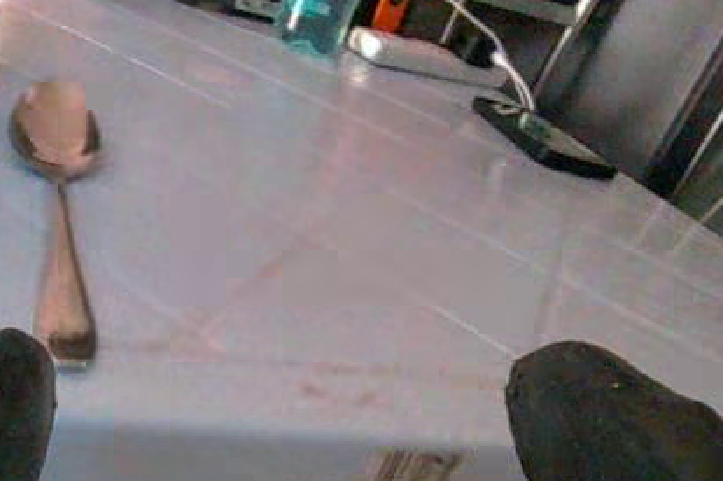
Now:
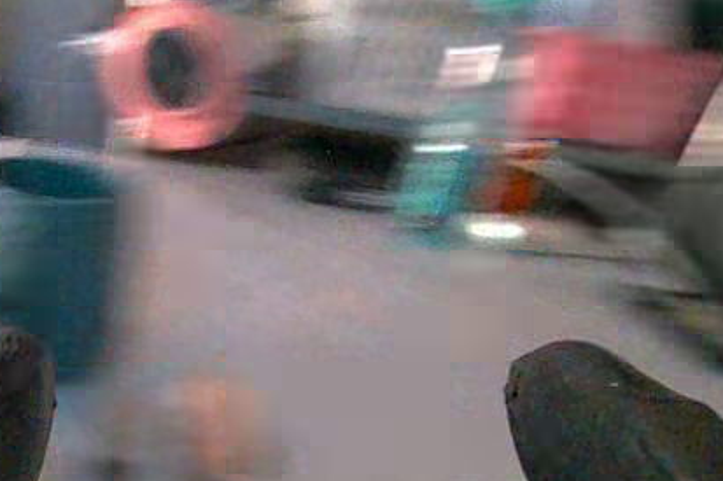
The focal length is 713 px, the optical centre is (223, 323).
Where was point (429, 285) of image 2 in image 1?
[292, 77]
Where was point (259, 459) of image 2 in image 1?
[98, 158]
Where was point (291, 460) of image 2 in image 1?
[128, 163]
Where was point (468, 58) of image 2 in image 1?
out of view
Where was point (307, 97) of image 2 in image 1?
out of view
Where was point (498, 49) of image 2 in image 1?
out of view
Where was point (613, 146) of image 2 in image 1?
out of view
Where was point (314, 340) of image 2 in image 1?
[170, 96]
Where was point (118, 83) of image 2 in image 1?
out of view
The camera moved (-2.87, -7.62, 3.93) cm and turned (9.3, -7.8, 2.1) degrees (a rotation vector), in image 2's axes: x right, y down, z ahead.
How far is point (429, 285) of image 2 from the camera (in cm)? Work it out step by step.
Match in image 1: (292, 77)
Lens distortion: small
Without the rotation = (292, 77) rotated by (-9.3, 7.8, -2.1) degrees = (380, 193)
Disparity in y = 193 − 285 = -92 px
Pixels from centre = 193 − 323 = -130 px
Depth = (focal length × move down − pixels from centre × move ahead) / disparity = (713 × (-7.62) − (-130) × 3.93) / (-92) = (-5433.06 − (-510.9)) / (-92) = -4922.16 / (-92) = 53.5 cm
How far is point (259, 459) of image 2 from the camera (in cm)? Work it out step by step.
Match in image 1: (98, 158)
Lens distortion: small
Without the rotation = (98, 158) rotated by (-9.3, 7.8, -2.1) degrees = (195, 281)
Disparity in y = 281 − 459 = -178 px
Pixels from centre = 281 − 323 = -42 px
Depth = (focal length × move down − pixels from centre × move ahead) / disparity = (713 × (-7.62) − (-42) × 3.93) / (-178) = (-5433.06 − (-165.06)) / (-178) = -5268 / (-178) = 29.6 cm
